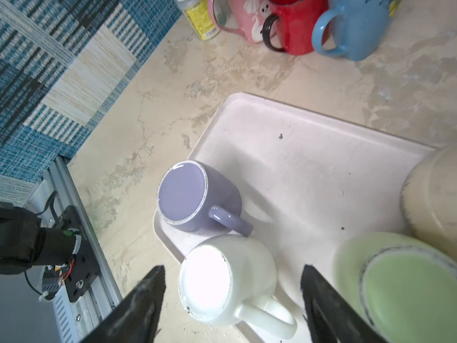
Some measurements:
Prompt: To make 'the white mug at (228, 272) is ___ the camera than the red mug at (296, 15)' false, which would you put in the blank, farther from or closer to?
Response: farther from

Prompt: Adding atmospheric haze in post, where far objects fade toward gray, which of the white mug at (228, 272) or the red mug at (296, 15) would fade more toward gray?
Response: the red mug

Prompt: On a mirror-reversed display of this view, which side of the blue mug at (359, 18) would the white mug at (228, 272) show up on, right or left?
Response: right

Prompt: If the white mug at (228, 272) and the blue mug at (359, 18) swapped places, would the white mug at (228, 272) end up farther right in the picture?
Response: yes

